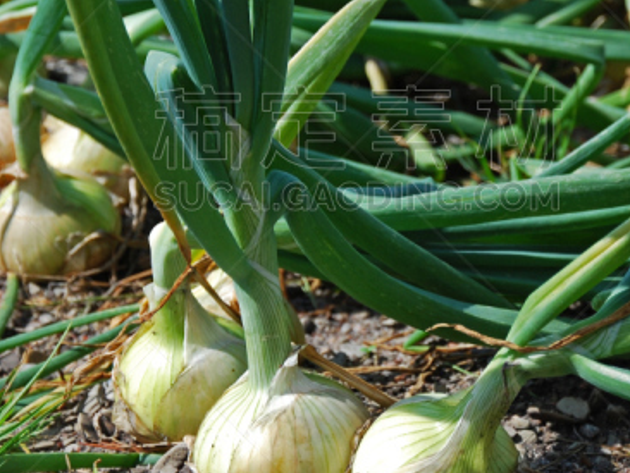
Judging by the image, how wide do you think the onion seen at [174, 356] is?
6.1 cm

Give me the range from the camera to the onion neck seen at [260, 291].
72.3 cm

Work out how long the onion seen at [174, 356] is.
10.3 cm

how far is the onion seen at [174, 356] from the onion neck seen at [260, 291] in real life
7.9 cm

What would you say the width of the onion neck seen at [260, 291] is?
1.9 cm

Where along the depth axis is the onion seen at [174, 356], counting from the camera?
77.6 cm

